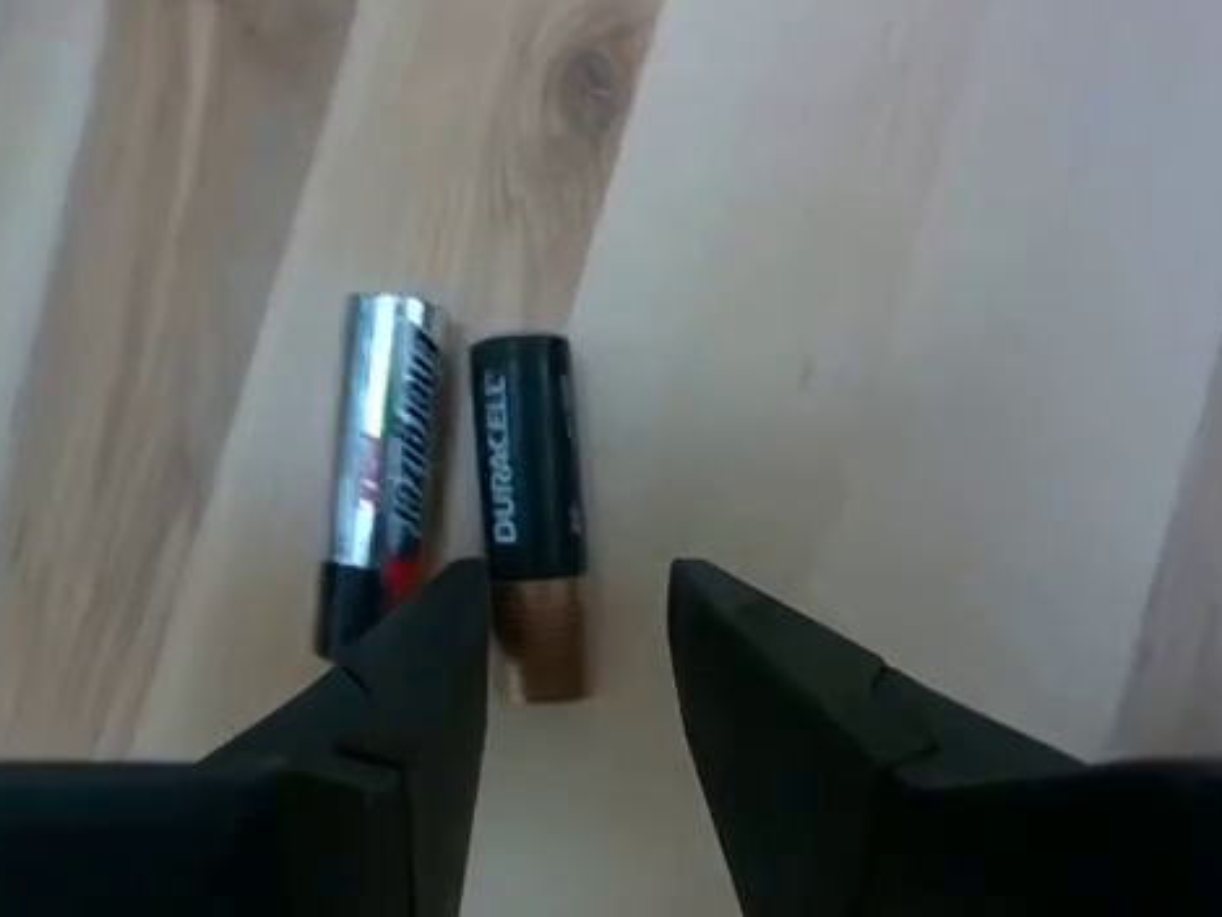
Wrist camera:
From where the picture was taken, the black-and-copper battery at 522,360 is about eleven centimetres away.
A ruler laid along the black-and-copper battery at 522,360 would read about five centimetres.
